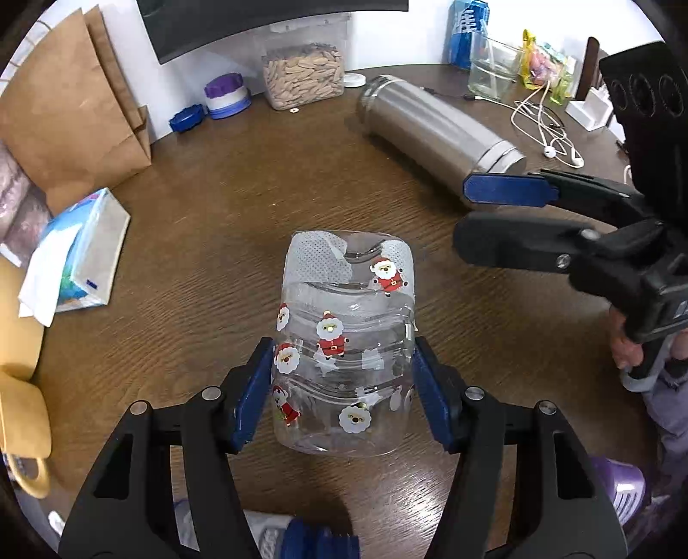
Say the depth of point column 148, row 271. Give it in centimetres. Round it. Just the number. 18
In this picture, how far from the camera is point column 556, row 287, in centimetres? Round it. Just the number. 16
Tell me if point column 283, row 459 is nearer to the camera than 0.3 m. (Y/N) Y
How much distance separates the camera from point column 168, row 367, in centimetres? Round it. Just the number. 15
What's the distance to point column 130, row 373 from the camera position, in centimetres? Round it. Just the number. 14
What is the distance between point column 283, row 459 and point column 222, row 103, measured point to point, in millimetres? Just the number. 374
